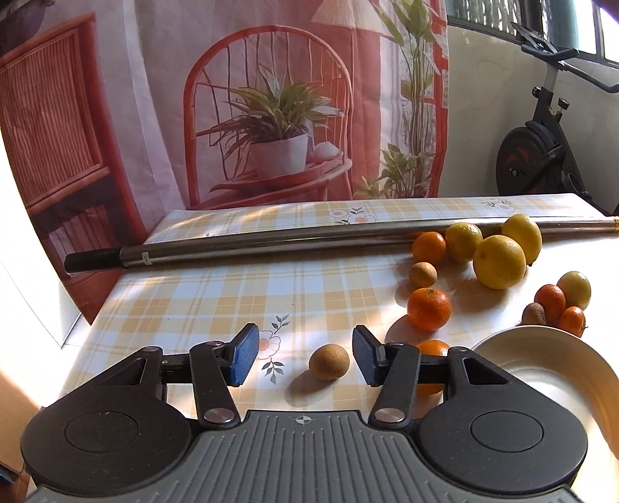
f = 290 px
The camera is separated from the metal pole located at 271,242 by 32.7 centimetres.
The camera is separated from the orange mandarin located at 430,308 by 22.1 centimetres.
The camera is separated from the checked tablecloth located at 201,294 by 29.4 centimetres.
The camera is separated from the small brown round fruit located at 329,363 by 19.8 centimetres.
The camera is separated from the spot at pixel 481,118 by 114.3 centimetres.
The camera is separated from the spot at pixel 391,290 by 27.9 centimetres.
